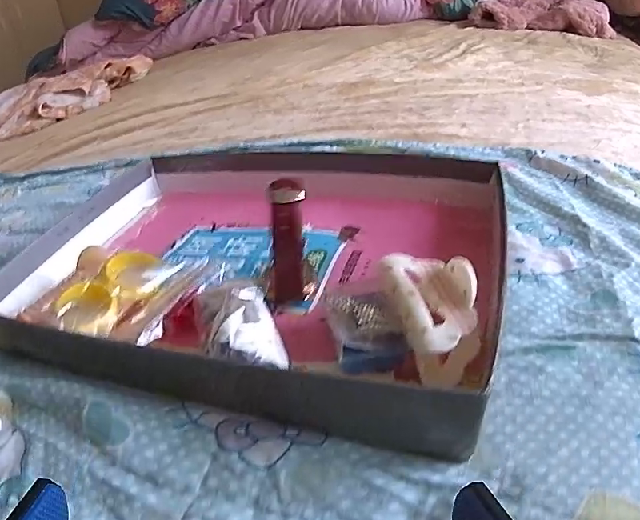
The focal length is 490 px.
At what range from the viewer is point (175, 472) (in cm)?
18.6

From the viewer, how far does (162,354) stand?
0.198m

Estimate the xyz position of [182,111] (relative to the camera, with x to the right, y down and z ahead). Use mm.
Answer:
(-198, -229, 699)

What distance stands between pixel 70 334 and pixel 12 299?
0.117 m

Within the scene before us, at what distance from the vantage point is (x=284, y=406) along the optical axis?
0.194 metres

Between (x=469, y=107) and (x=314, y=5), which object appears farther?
(x=314, y=5)

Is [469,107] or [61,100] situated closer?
[469,107]

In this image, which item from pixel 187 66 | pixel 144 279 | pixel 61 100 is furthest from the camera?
pixel 187 66

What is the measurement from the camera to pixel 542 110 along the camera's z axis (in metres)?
0.571

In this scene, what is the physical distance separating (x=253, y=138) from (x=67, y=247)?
260 millimetres

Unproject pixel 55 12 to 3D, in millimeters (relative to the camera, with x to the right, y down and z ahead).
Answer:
(-1519, -1611, 2430)

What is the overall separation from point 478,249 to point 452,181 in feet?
0.226

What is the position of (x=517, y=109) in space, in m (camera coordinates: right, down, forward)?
(0.253, -0.200, 0.575)

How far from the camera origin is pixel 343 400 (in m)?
0.181

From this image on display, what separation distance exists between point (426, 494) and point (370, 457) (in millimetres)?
29

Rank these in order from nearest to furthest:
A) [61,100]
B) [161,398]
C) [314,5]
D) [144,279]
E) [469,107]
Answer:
[161,398] → [144,279] → [469,107] → [61,100] → [314,5]

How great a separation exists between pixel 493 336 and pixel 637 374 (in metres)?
0.085

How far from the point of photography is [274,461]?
0.188 m

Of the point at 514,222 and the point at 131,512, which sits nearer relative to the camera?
the point at 131,512

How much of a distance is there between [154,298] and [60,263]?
0.414ft

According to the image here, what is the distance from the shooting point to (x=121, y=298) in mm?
256

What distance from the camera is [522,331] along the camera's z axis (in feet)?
0.777

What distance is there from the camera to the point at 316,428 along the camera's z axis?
19.8 centimetres
